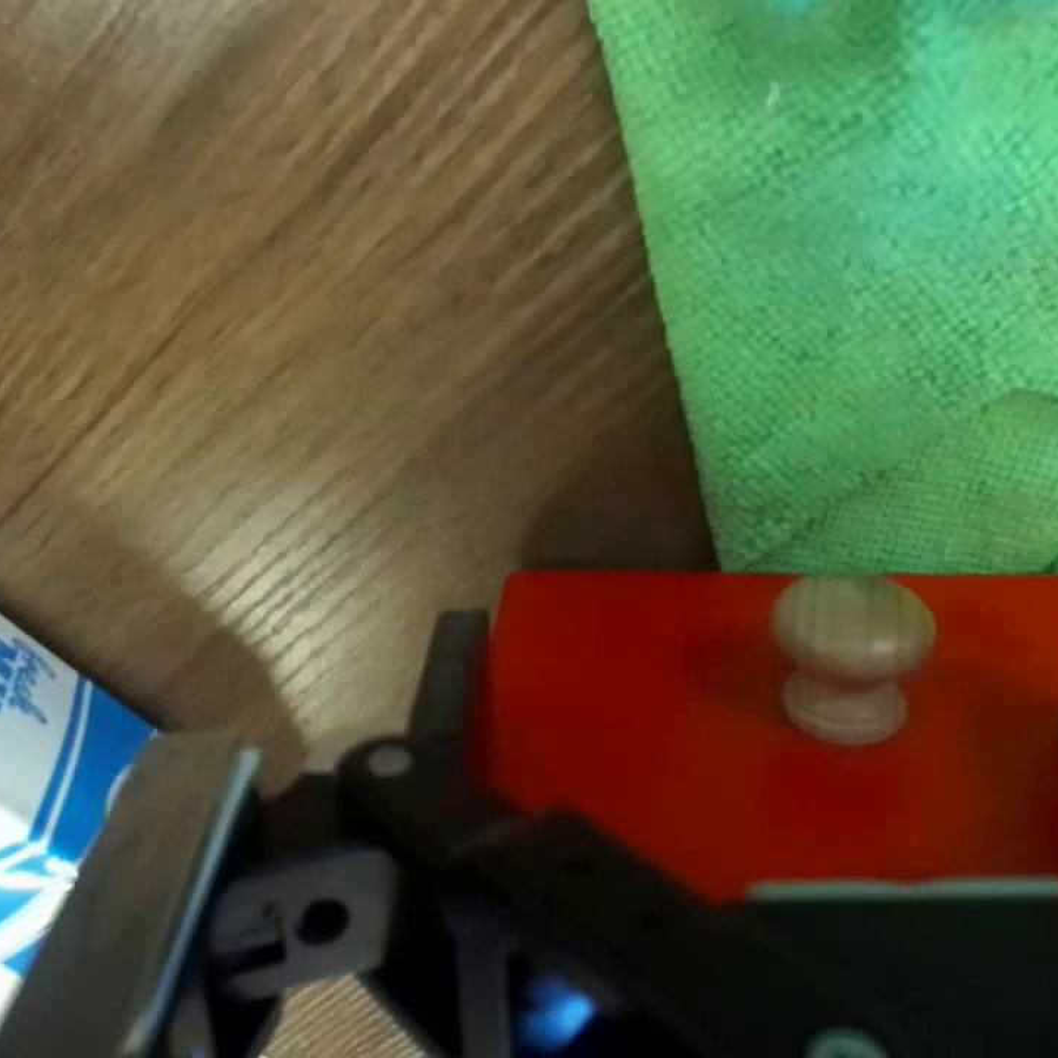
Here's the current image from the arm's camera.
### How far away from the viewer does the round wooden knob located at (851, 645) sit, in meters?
Around 0.159 m.

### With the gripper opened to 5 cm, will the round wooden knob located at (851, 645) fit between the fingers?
Yes.

